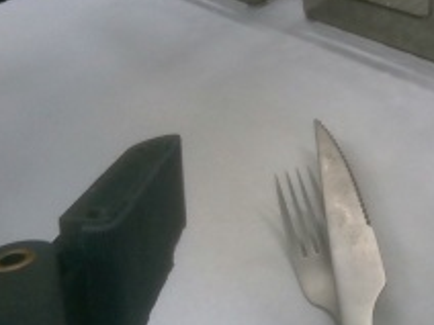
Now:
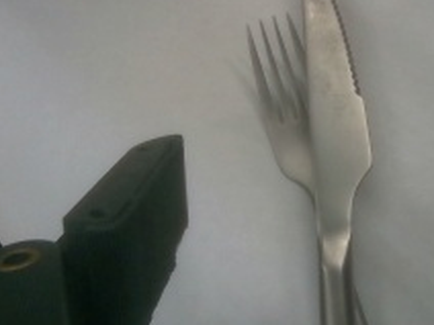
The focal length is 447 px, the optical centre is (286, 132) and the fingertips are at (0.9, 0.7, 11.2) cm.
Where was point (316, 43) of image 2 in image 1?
[331, 188]
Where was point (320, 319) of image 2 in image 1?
out of view
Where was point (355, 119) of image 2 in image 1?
[368, 244]
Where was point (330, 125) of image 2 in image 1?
[347, 250]
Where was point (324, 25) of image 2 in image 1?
[337, 174]
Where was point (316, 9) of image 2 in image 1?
[329, 162]
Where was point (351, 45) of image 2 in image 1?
[360, 192]
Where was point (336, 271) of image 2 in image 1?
out of view
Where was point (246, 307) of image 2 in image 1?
out of view
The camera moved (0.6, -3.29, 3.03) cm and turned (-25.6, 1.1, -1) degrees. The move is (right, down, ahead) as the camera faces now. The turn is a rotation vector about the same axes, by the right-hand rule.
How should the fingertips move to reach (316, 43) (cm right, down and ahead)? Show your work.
In image 1: (331, 188)
Lens distortion: small
Without the rotation = (331, 188) rotated by (25.6, -1.1, 1) degrees = (325, -16)
Shift in y = -16 − 43 = -59 px
Pixels from centre = -16 − 132 = -148 px
Depth = (focal length × move down − pixels from centre × move ahead) ÷ shift = (447 × (-3.29) − (-148) × 3.03) ÷ (-59) = (-1470.63 − (-448.44)) ÷ (-59) = -1022.19 ÷ (-59) = 17.3 cm
Right of the camera = (x − centre x) × depth ÷ focal length = (316 − 286) × 17.3 ÷ 447 = 1.2 cm
Down from the camera = (y − centre y) × depth ÷ focal length = (43 − 132) × 17.3 ÷ 447 = -3.4 cm
Offset = (right, down, depth) − fingertips = (1.2, -3.4, 17.3) − (0.9, 0.7, 11.2) = (0.3, -4.1, 6.1) cm
Between the fingers? no
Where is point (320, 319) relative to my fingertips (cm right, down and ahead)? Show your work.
In image 1: out of view, so can't triangulate
Depth by eye ≈ 14.7 cm
Right of the camera = (x − centre x) × depth ÷ focal length = (320 − 286) × 14.7 ÷ 447 = 1.1 cm
Down from the camera = (y − centre y) × depth ÷ focal length = (319 − 132) × 14.7 ÷ 447 = 6.1 cm
Offset = (right, down, depth) − fingertips = (1.1, 6.1, 14.7) − (0.9, 0.7, 11.2) = (0.2, 5.4, 3.5) cm
Between the fingers? no
